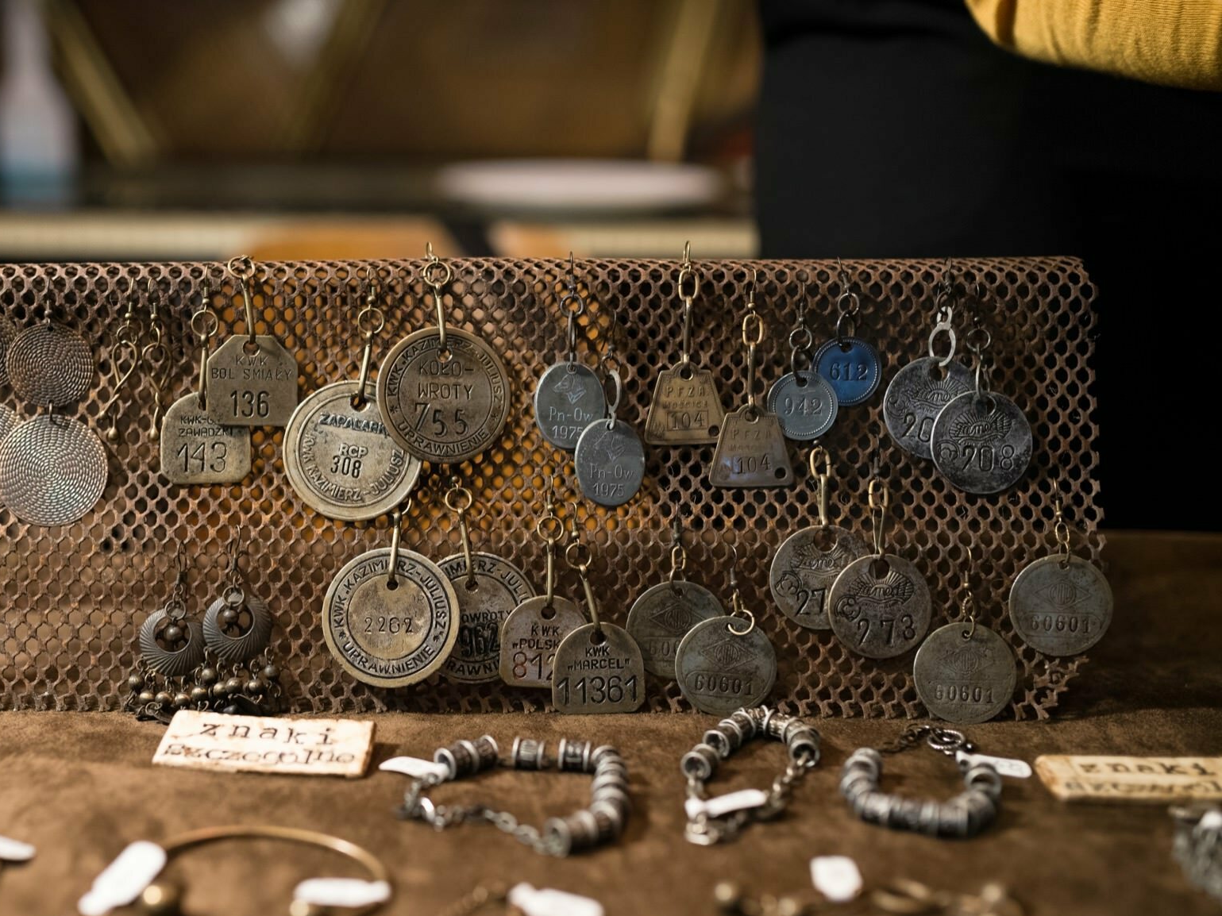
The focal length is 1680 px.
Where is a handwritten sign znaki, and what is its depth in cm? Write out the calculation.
Location: (267, 744)
Edge pixels: (158, 743), (370, 748)
Size in the image = √((370 − 158)² + (748 − 743)²) = 212 px
Real size ≈ 5.5 cm
Depth = focal length × real size ÷ size in the image = 1680 × 5.5 ÷ 212 = 43.6 cm
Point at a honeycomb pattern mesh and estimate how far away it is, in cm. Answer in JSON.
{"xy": [123, 551], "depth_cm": 46.5}
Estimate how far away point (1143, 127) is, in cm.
51.2
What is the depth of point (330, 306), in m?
0.46
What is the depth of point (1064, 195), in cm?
53.2
